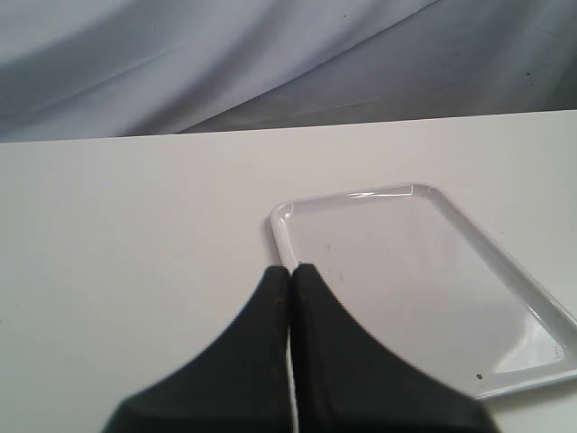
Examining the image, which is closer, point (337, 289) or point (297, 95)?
point (337, 289)

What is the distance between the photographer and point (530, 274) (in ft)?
1.231

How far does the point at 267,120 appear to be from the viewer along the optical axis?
0.842 m

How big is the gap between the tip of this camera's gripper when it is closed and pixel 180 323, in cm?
25.5

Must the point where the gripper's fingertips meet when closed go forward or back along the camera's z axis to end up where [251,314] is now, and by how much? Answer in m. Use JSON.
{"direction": "back", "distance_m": 0.031}

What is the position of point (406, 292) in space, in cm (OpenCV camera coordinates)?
(9.8, 7.9, 36.7)

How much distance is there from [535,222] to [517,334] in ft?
0.521

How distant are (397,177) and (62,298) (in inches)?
14.69

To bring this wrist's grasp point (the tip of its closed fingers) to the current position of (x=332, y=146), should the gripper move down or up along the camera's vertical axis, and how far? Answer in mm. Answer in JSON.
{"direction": "up", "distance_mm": 101}

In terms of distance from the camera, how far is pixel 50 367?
322mm

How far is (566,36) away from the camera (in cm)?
78.7

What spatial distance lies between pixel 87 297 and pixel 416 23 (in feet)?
2.196

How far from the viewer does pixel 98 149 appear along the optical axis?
0.627 metres

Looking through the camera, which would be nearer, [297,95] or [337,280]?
[337,280]

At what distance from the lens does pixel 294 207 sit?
0.474 m

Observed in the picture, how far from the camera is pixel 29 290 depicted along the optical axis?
0.390 meters

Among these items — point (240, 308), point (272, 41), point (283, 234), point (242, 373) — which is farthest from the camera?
point (272, 41)

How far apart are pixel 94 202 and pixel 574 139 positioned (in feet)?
2.027

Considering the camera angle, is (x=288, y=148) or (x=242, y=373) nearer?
(x=242, y=373)

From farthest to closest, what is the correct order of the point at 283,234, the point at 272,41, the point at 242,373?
1. the point at 272,41
2. the point at 283,234
3. the point at 242,373

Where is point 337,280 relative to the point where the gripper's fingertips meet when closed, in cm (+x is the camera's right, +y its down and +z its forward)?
(4.2, 4.1, 26.2)

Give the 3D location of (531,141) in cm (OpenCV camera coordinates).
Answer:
(32.9, -7.4, 60.4)

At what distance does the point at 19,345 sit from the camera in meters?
0.340

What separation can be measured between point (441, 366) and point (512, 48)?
2.253 ft

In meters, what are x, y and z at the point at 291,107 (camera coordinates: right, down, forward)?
(0.009, -0.167, 0.834)

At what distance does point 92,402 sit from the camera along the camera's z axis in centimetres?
29.8

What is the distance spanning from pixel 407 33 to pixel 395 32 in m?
0.023
